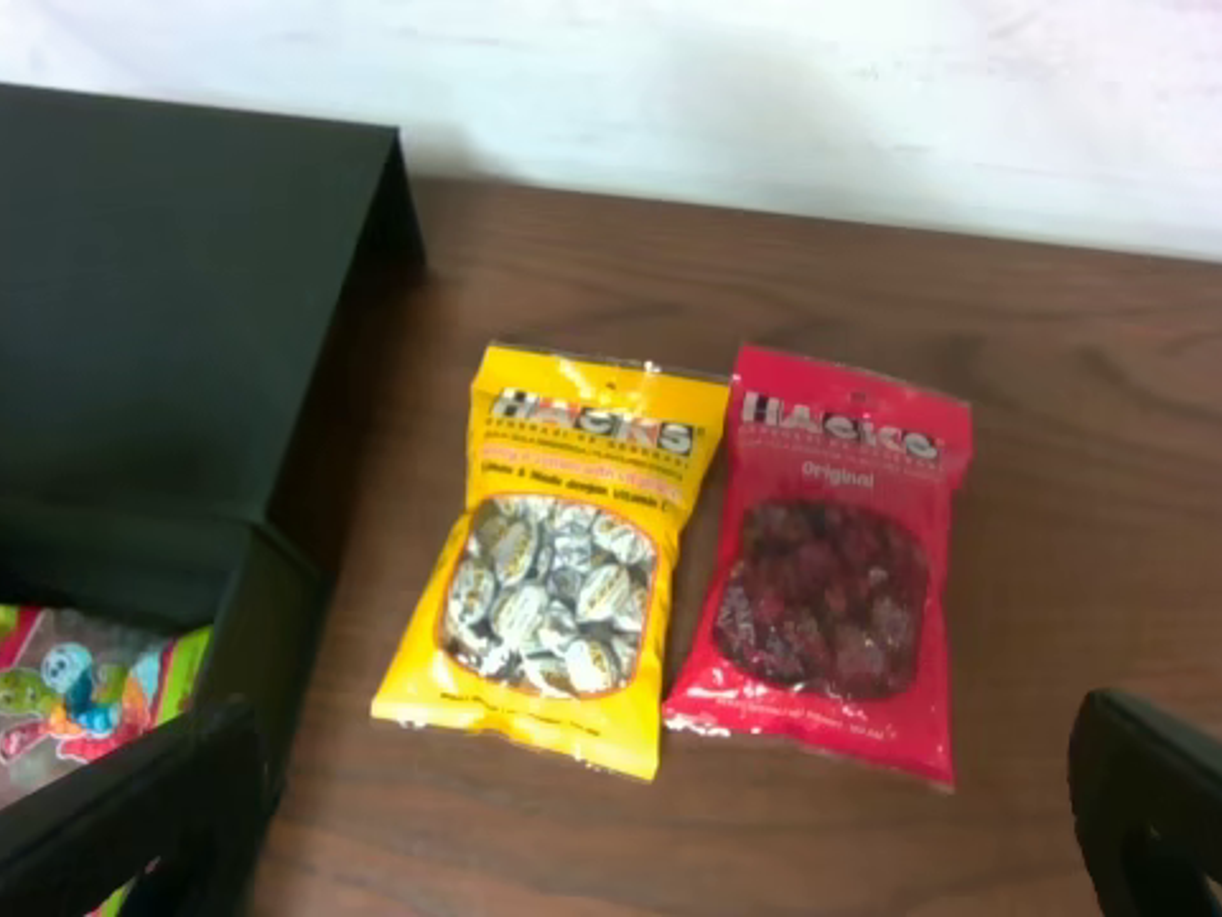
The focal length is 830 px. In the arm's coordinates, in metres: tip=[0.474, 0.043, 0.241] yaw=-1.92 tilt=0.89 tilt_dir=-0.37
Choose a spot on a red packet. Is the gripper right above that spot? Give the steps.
Red packet: pixel (818, 653)
Where the gripper would land: (638, 832)
Offset right in the image ≈ 0.068 m
Offset up in the image ≈ 0.063 m
Image right, in the arm's axes = (cos(yaw), sin(yaw)) = (cos(-1.92), sin(-1.92)) = (-0.342, -0.940)
Image up, in the arm's axes = (-sin(yaw), cos(yaw)) = (0.940, -0.342)
Move = offset right × image right + offset up × image up = 0.068 × (-0.342, -0.940) + 0.063 × (0.940, -0.342) = (0.036, -0.085) m
Target = tip + move = (0.474, 0.043) + (0.036, -0.085) = (0.510, -0.042) m
Distance to move = √(0.036² + (-0.085)²) = 0.092 m
Lined up (within 0.02 m)? 0.092 ≥ 0.02, so no
